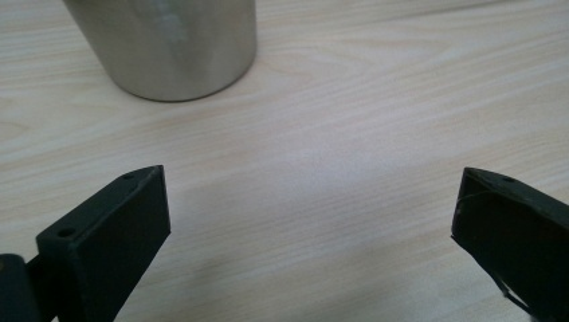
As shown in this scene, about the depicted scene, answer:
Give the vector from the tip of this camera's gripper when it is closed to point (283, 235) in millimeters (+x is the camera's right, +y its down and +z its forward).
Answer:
(-10, 22, 1)

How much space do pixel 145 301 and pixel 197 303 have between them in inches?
0.71

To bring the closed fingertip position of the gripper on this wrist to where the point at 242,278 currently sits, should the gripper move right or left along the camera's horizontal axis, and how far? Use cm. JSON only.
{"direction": "left", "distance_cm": 2.5}

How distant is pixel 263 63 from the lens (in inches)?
6.52

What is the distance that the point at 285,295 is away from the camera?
4.03 inches

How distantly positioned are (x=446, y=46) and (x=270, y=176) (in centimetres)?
14.3

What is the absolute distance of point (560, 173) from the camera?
134mm

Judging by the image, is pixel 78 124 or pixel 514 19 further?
pixel 514 19

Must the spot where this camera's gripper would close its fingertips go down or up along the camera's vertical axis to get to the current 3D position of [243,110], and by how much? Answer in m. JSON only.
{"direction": "up", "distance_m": 0.033}

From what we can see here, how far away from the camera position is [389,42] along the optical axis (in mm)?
181

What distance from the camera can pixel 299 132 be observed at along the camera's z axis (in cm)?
14.1

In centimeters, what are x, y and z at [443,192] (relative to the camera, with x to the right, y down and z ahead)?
(7.0, 1.4, 12.7)

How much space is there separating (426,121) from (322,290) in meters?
0.099

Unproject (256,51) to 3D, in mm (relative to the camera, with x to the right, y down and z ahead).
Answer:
(-16, -64, 171)

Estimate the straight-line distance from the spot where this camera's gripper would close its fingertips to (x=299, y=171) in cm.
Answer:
1.7

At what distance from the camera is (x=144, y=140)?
135mm

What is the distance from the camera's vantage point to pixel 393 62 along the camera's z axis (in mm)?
171

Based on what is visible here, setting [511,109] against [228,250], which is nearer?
[228,250]

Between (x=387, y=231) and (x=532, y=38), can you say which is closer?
(x=387, y=231)

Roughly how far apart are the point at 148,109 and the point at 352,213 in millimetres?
110

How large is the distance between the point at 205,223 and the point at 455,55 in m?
0.173

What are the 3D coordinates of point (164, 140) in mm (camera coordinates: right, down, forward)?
(-56, -10, 135)

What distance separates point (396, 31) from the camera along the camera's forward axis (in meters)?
0.187

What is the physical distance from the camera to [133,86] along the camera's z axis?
5.43 inches
